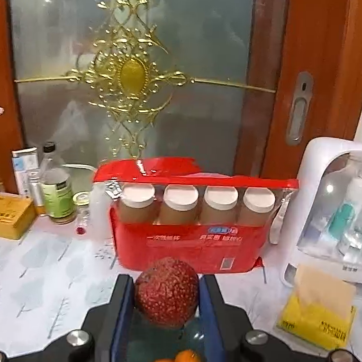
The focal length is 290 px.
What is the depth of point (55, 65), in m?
0.57
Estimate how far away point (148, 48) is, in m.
0.53
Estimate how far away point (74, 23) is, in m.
0.51
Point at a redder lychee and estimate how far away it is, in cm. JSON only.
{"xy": [167, 291], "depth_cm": 12.0}
